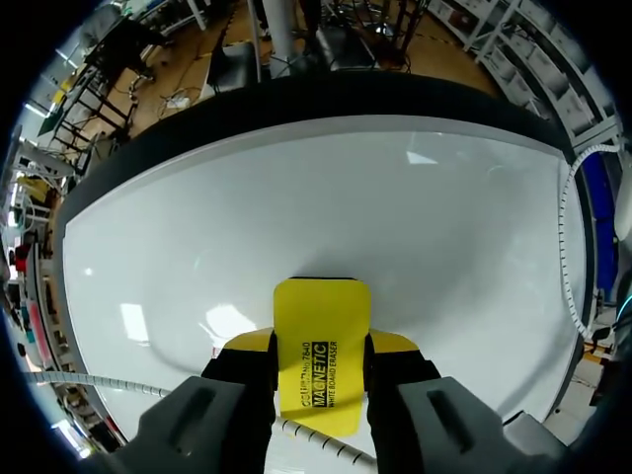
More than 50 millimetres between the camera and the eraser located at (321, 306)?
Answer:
Yes
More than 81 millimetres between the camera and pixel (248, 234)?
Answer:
Yes
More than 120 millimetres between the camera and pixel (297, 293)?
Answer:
No
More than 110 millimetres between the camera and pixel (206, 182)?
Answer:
Yes
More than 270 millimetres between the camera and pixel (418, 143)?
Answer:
No
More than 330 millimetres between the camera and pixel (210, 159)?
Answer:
No
